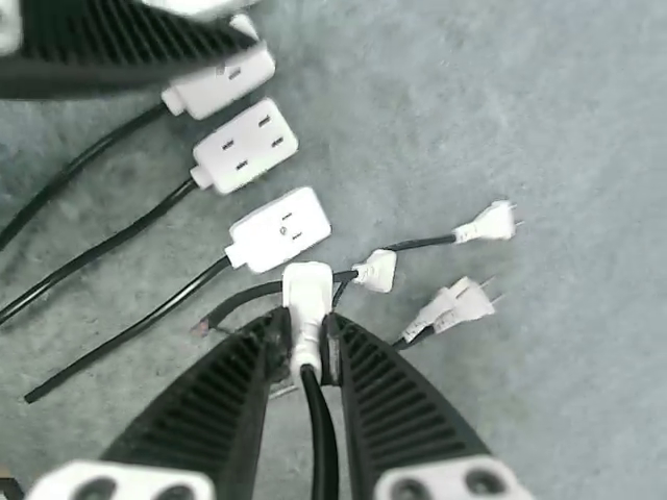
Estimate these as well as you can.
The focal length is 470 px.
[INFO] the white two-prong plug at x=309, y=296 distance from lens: 0.142 m
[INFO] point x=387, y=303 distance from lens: 0.293 m
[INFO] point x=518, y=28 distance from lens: 0.295 m
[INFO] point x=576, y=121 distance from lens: 0.317 m
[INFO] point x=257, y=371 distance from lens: 0.105 m
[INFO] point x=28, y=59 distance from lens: 0.093 m
